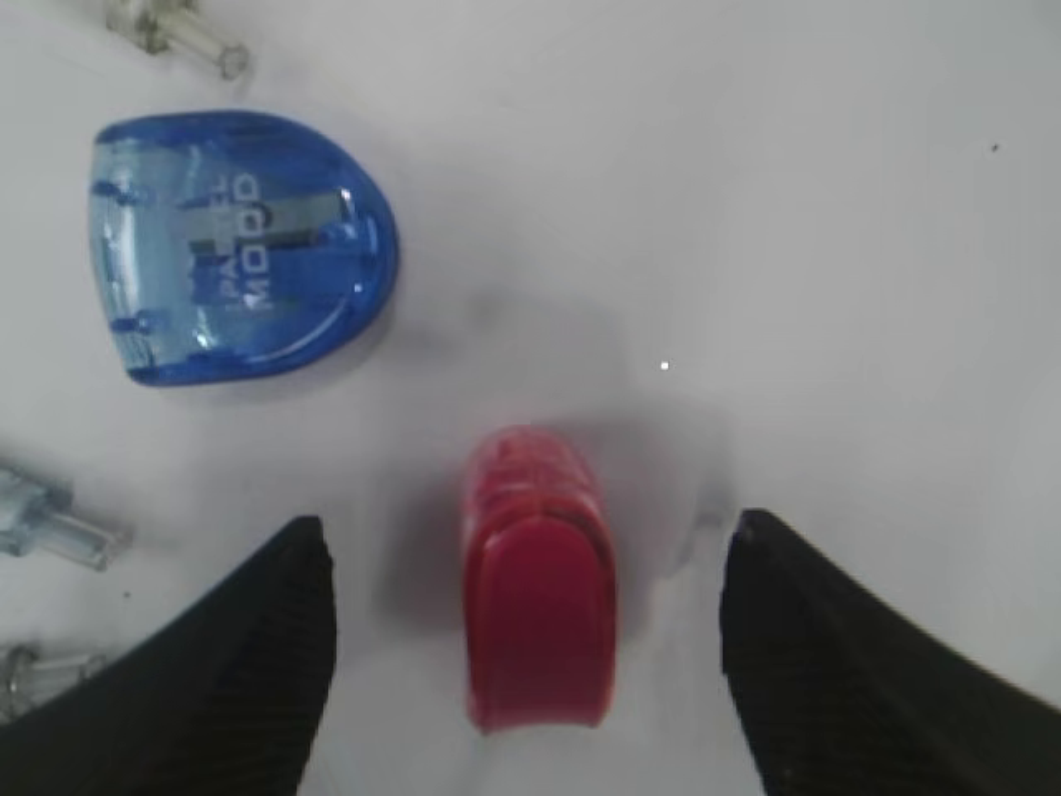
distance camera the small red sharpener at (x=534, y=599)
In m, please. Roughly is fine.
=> Close to 0.10 meters.
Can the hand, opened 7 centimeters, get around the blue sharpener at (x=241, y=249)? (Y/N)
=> Y
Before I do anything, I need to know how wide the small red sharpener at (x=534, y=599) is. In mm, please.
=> Best guess: 19 millimeters.
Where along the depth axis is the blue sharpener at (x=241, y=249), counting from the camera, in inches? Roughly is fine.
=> It's roughly 4 inches from the lens.
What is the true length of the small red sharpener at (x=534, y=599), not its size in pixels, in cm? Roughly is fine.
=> around 4 centimeters
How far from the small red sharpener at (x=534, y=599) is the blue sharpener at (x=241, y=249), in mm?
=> Approximately 60 millimeters.
